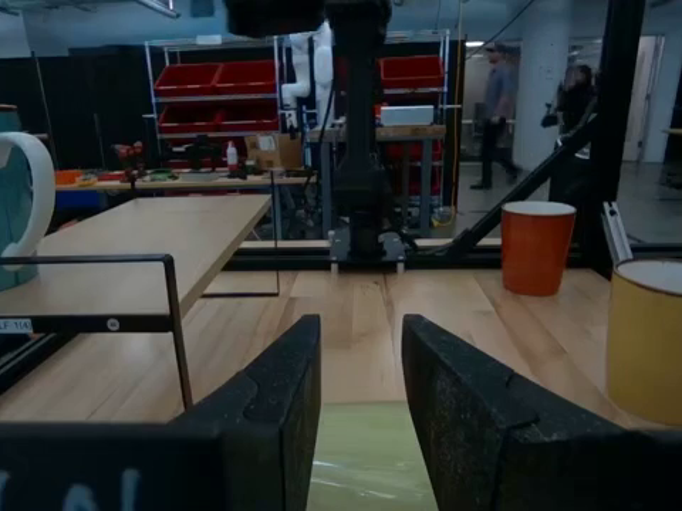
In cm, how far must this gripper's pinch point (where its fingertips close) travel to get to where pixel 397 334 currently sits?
44.1

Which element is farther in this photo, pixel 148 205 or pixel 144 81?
pixel 144 81

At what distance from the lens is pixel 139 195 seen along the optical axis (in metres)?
3.027

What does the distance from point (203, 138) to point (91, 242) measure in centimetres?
388.6

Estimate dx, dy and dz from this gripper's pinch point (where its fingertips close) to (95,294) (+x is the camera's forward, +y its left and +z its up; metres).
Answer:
(0.178, 0.164, -0.005)

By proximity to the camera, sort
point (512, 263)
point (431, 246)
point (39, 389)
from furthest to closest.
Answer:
point (431, 246)
point (512, 263)
point (39, 389)

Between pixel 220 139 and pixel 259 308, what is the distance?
12.347 feet

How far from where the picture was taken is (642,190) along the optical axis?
173.80 inches

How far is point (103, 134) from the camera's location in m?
4.336

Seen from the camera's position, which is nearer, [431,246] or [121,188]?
[431,246]

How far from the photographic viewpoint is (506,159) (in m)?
4.500

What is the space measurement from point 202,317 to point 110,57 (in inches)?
181.68

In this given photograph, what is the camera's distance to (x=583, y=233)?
2.458 feet

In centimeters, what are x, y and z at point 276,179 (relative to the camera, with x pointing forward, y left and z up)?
(307.8, 43.5, 50.9)

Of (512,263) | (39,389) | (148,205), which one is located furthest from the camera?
(512,263)

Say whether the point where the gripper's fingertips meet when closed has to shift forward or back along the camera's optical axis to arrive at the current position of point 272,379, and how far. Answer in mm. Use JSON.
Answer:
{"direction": "back", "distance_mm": 38}

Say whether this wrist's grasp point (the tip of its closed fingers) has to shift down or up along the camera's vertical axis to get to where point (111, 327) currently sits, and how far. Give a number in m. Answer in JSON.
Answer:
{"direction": "down", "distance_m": 0.021}

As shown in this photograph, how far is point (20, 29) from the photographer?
418.3cm

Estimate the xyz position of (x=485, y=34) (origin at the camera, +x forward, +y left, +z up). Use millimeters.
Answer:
(4304, -1336, 2051)

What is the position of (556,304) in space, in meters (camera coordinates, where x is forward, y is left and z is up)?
(0.616, -0.285, -0.065)

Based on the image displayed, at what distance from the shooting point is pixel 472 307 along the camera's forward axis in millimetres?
615

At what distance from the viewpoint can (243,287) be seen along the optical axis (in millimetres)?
703

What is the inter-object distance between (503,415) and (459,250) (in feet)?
2.381

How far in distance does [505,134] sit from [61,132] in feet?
13.874

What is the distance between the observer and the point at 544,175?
27.82 inches

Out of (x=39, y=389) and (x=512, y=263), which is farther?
(x=512, y=263)

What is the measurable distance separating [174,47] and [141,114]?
2.406 ft
